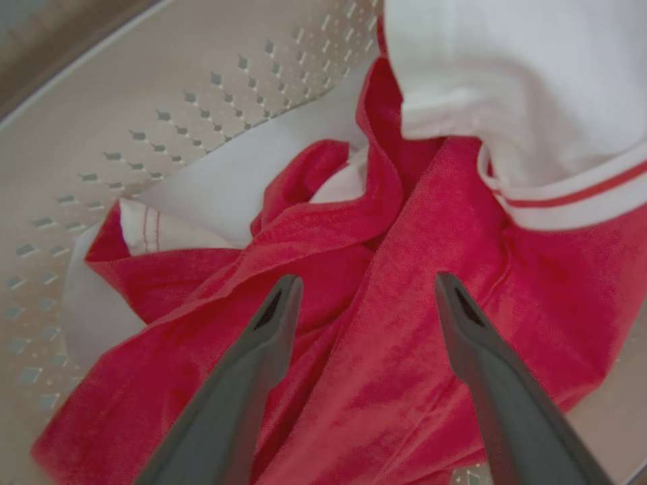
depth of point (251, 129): 7.5 inches.
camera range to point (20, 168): 4.7 inches.
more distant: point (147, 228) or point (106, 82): Point (147, 228).
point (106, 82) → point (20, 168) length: 1.7 inches.
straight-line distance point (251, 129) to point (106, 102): 3.0 inches.
